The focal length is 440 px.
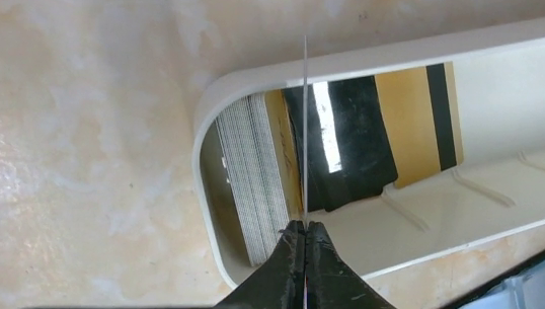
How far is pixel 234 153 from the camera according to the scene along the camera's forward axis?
0.202 m

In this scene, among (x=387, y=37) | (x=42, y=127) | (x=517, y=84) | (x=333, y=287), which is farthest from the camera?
(x=517, y=84)

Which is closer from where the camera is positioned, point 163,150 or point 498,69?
point 163,150

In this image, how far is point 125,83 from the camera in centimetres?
24.0

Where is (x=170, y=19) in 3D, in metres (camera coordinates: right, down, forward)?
(-0.052, -0.070, 0.237)

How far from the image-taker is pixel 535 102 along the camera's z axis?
292mm

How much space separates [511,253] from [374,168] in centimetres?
15.3

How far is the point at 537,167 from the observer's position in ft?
0.916

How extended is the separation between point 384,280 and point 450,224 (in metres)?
0.094

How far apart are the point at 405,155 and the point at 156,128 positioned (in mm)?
152

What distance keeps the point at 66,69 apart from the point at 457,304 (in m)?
0.310

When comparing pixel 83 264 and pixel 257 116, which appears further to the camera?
pixel 83 264

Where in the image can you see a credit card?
[304,136]

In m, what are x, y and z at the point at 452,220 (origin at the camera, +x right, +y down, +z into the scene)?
(0.101, 0.037, 0.236)

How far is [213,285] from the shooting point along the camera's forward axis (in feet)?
0.925

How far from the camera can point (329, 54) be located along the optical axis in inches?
10.10

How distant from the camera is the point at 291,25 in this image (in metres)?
0.249

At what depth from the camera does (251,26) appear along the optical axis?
0.804 ft

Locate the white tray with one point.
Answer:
(479, 35)
